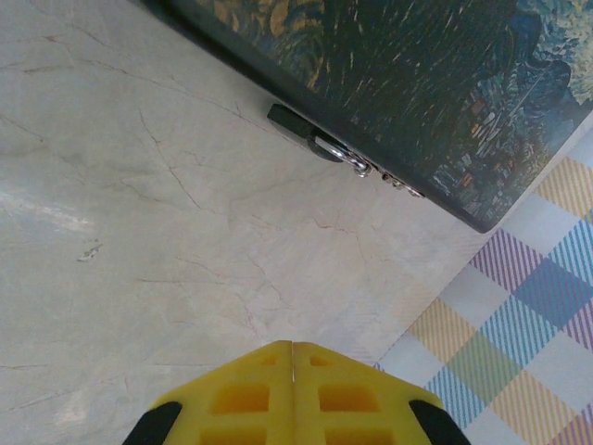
Q1. Estimate how much forward motion is left before the fingertips draw level with the box @ <417, 83>. In inches, please. Just the number.
A1. 1.0

Q2. Should the end effector go left or right so it's aligned with the padlock @ <324, 147>?
A2. right

Q3. Quick one: depth of the padlock @ <324, 147>, in inches? Just the number.
A3. 5.9

